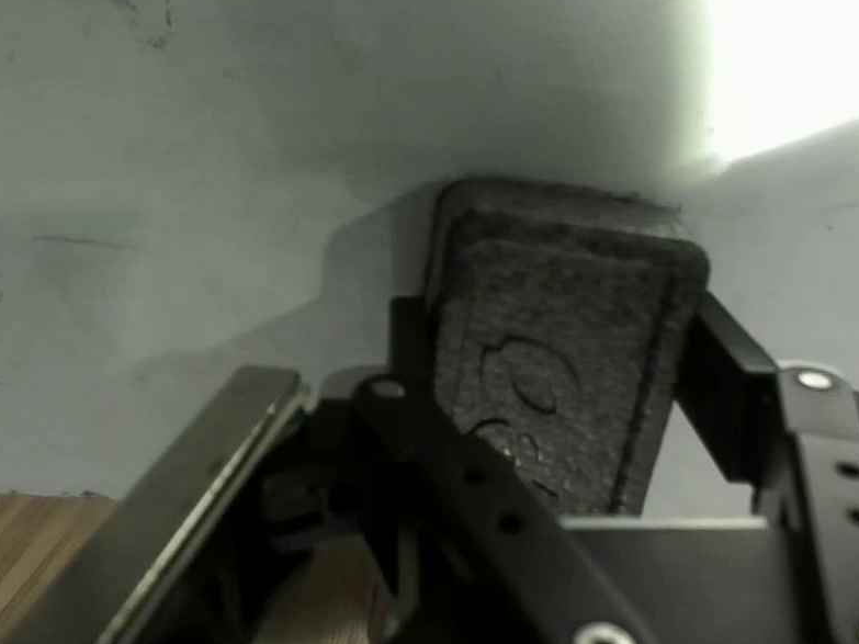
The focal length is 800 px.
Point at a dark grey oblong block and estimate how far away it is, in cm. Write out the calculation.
Pixel: (557, 305)
Opposite edges: (428, 320), (676, 372)
Apparent size = √((676 - 428)² + (372 - 320)²) = 253 px
True size ≈ 4.7 cm
Distance = focal length · true size / apparent size = 800 · 4.7 / 253 = 14.9 cm
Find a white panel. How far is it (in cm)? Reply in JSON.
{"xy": [153, 193], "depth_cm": 18.0}
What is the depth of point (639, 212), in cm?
16.0
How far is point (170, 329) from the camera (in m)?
0.189
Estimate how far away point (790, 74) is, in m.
0.159
